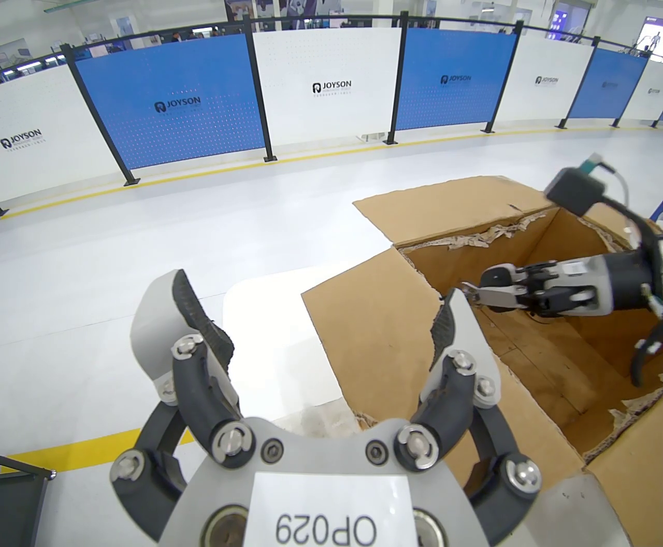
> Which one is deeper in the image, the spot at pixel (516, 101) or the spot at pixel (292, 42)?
the spot at pixel (516, 101)
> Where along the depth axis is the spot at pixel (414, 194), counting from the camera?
0.37 m
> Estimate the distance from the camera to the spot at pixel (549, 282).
0.25 m
